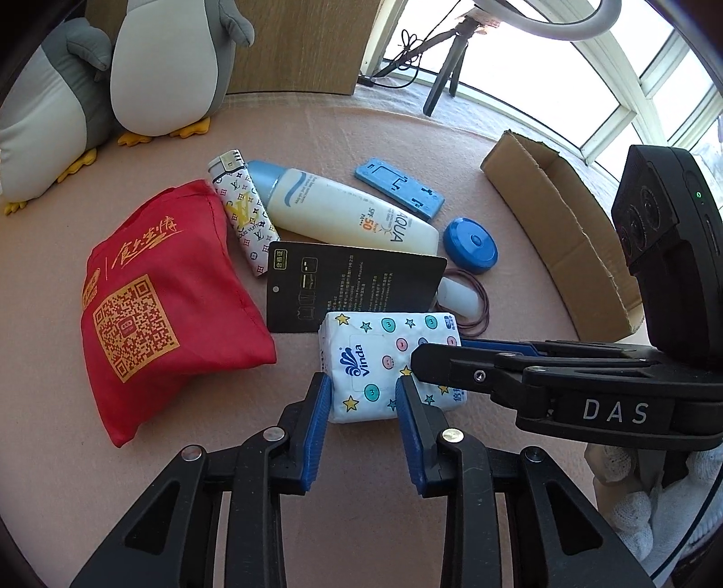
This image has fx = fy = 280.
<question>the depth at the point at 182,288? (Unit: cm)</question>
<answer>9.9 cm</answer>
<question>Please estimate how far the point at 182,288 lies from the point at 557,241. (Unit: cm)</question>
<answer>30.5 cm</answer>
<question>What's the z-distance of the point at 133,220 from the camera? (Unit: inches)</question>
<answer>4.4 in</answer>
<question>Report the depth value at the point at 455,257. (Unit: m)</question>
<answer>0.203 m</answer>
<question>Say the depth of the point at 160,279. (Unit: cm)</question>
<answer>9.3 cm</answer>
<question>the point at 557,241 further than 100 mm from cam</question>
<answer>Yes</answer>
